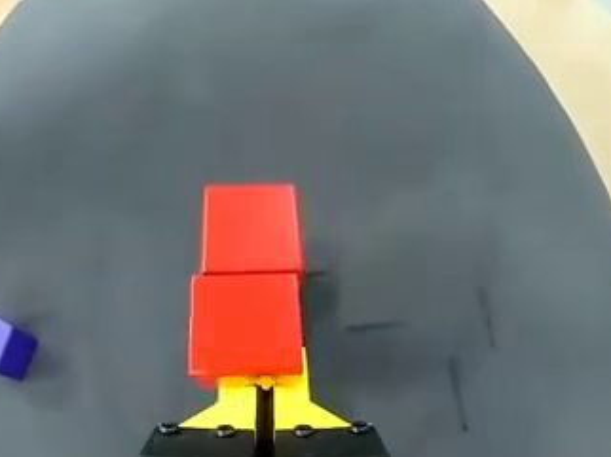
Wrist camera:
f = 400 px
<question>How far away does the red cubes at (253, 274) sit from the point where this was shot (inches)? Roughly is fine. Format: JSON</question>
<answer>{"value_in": 4}</answer>
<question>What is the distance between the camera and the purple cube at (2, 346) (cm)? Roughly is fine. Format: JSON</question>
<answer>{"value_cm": 17}</answer>
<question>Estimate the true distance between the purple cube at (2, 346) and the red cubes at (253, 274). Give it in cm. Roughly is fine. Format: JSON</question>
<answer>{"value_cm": 17}</answer>
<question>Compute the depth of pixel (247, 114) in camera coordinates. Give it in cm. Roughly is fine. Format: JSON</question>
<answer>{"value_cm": 30}</answer>
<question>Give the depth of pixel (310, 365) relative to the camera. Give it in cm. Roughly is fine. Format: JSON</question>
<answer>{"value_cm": 21}</answer>
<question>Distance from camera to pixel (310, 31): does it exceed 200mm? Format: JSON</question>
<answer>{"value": true}</answer>
